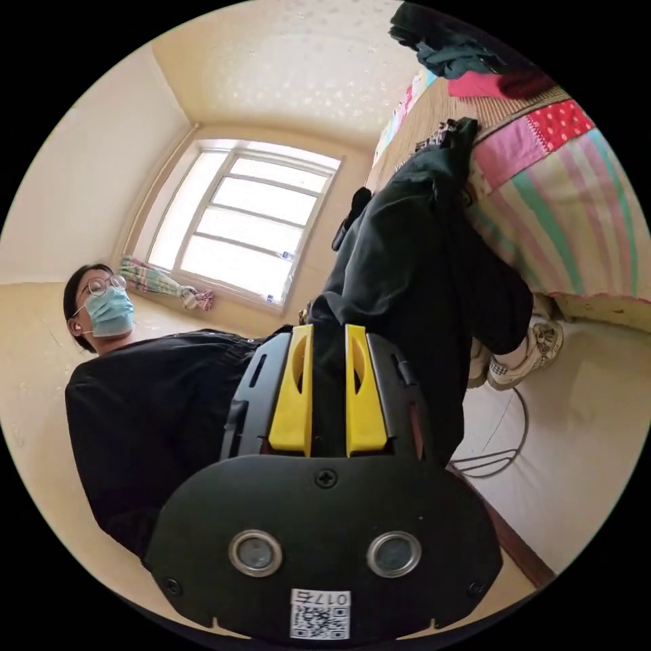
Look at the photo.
Q1. Quick one: depth of pixel (169,304)?
A1. 171 centimetres.

Q2. Quick one: depth of pixel (258,273)?
A2. 202 centimetres.

Q3. Quick one: depth of pixel (255,261)?
A3. 200 centimetres.

Q4. Quick one: depth of pixel (289,223)?
A4. 195 centimetres.

